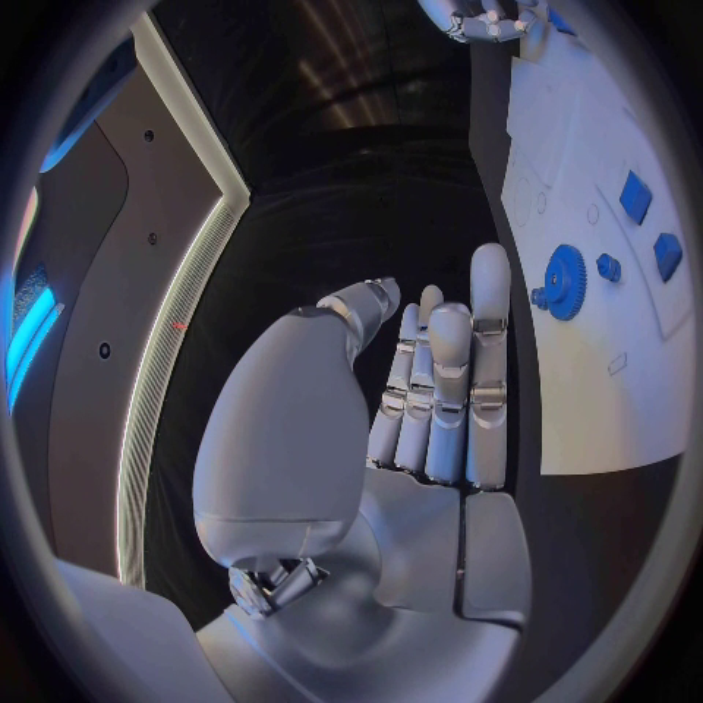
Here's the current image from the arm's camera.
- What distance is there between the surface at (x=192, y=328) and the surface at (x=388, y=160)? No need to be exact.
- The 3D distance between the surface at (x=192, y=328) and the surface at (x=388, y=160) comes to 1602 mm.
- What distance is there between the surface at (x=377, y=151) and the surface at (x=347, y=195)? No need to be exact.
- The 3D distance between the surface at (x=377, y=151) and the surface at (x=347, y=195) comes to 404 mm.
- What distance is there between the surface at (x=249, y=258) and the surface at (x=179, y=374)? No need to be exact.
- The 3D distance between the surface at (x=249, y=258) and the surface at (x=179, y=374) comes to 795 mm.
